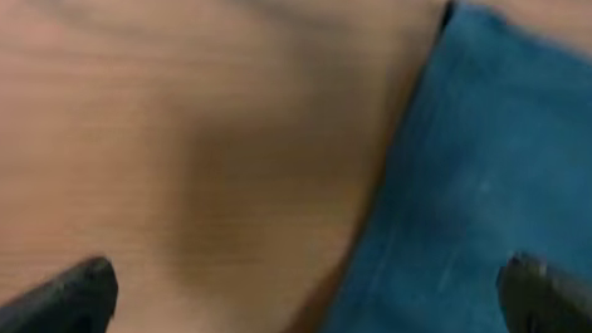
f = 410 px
the navy garment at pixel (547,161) less than 300mm from the end effector fingertips
[A] No
[B] Yes
B
